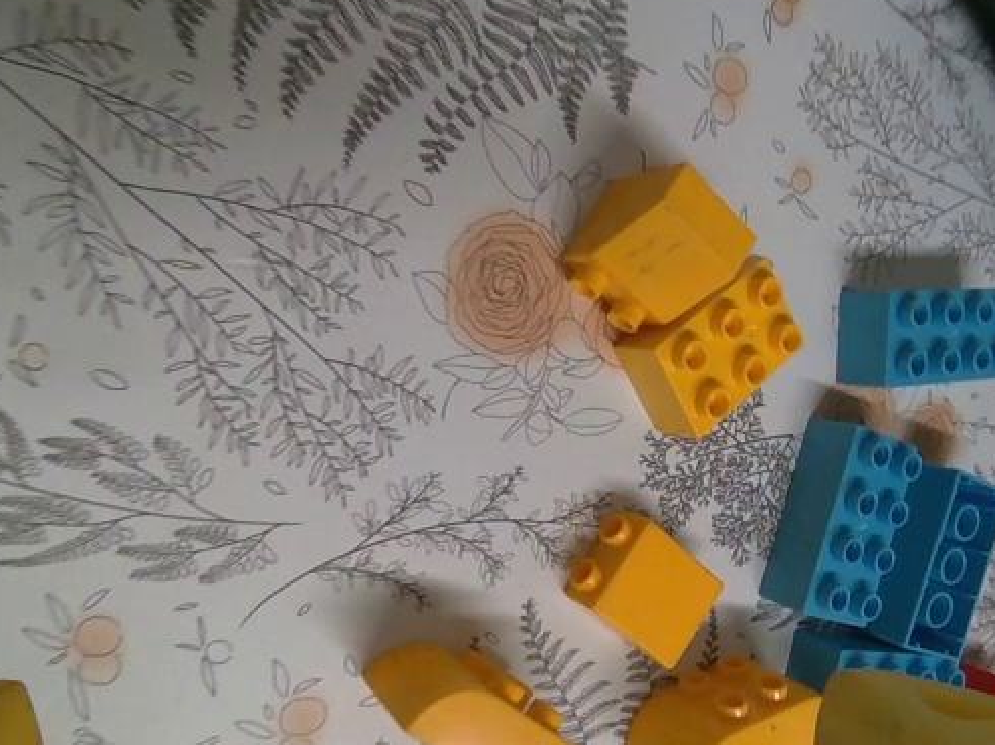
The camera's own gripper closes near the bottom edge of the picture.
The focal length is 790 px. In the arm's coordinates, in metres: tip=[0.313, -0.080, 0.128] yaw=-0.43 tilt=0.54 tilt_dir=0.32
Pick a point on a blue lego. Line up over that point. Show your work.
Blue lego: at (897, 336)
Where the gripper would land: (241, 525)
Offset right in the image: about 0.208 m
Offset up in the image: about 0.046 m
Image right, in the arm's axes = (cos(yaw), sin(yaw)) = (cos(-0.43), sin(-0.43)) = (0.909, -0.417)
Image up, in the arm's axes = (-sin(yaw), cos(yaw)) = (0.417, 0.909)
Move = offset right * image right + offset up * image up = 0.208 * (0.909, -0.417) + 0.046 * (0.417, 0.909) = (0.208, -0.045) m
Goal = tip + move = (0.313, -0.080) + (0.208, -0.045) = (0.521, -0.125) m
Distance to move = sqrt(0.208^2 + (-0.045)^2) = 0.213 m
Lined up to begin with (within 0.02 m)? 0.213 >= 0.02, so no
